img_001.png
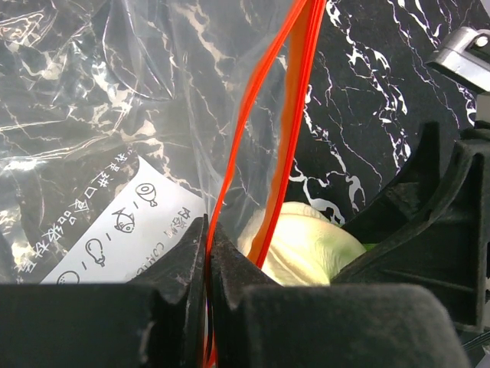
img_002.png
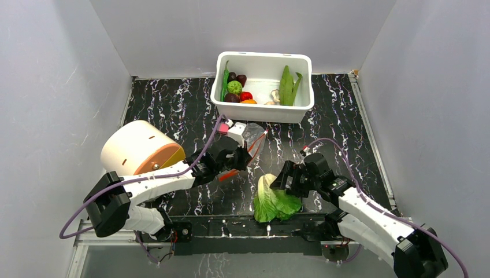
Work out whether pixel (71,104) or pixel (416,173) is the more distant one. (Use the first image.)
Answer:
Pixel (416,173)
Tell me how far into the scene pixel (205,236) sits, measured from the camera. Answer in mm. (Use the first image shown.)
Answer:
119 millimetres
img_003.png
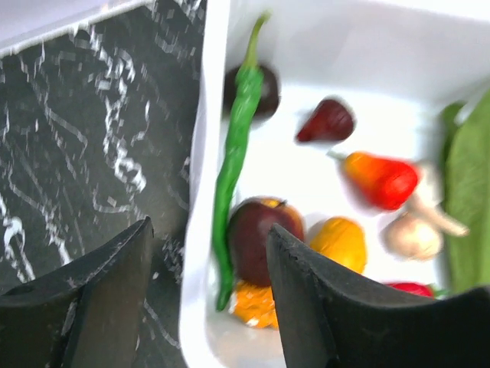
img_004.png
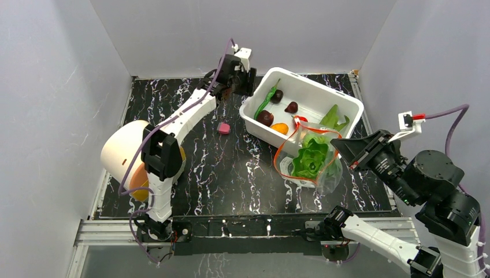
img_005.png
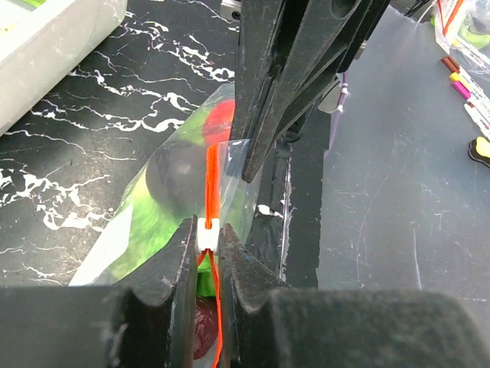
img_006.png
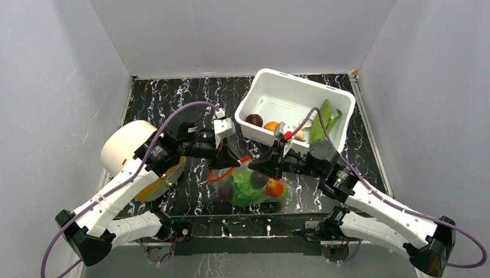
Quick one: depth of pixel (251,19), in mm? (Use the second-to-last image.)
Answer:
129 millimetres
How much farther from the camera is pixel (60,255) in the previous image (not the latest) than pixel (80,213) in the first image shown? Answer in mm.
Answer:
117 millimetres
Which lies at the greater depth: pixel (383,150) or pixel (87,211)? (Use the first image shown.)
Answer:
Pixel (383,150)
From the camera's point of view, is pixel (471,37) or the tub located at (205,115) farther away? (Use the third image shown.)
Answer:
Pixel (471,37)
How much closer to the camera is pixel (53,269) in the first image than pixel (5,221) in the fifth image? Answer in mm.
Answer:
120 millimetres
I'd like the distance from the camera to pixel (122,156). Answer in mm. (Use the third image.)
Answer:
345 millimetres
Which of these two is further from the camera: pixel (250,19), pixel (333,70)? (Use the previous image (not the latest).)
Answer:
Pixel (333,70)
